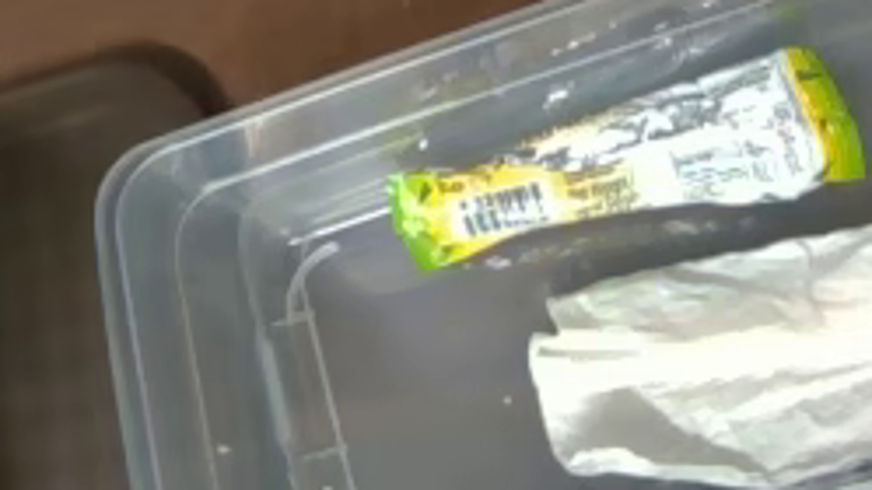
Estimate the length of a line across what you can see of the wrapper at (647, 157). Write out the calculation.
Physical size ≈ 13.6 cm
Opposite edges: (392, 222), (850, 107)
Apparent size = √((850 − 392)² + (222 − 107)²) = 472 px
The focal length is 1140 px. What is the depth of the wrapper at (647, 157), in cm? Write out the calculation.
Depth = focal length × physical size / apparent size = 1140 × 13.6 / 472 = 32.8 cm
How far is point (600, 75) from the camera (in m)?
0.34
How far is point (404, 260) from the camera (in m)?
0.38
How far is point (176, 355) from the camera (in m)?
0.31
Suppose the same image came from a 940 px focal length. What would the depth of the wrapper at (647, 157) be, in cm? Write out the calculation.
Depth = focal length × physical size / apparent size = 940 × 13.6 / 472 = 27.1 cm
